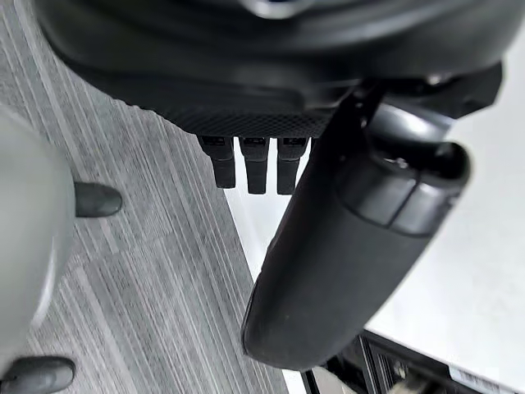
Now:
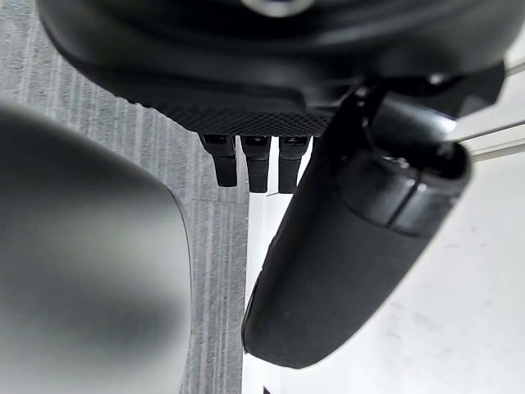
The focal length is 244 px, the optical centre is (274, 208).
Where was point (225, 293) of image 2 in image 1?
[213, 225]
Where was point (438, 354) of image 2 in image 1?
hidden
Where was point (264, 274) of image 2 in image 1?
on the gripper
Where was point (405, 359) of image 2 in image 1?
hidden
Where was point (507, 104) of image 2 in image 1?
out of view
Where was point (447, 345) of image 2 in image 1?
hidden
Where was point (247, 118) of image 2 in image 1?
on the gripper
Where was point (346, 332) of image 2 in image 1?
on the gripper
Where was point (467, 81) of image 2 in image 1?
on the gripper
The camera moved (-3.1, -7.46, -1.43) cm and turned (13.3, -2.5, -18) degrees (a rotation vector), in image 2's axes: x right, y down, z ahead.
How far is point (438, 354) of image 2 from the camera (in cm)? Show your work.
Same point in image 1: hidden, so can't triangulate
Depth by eye ≈ 23.4 cm
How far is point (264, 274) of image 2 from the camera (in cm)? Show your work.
Same point in image 1: it moves with the camera, so can't triangulate
Depth by eye ≈ 6.2 cm
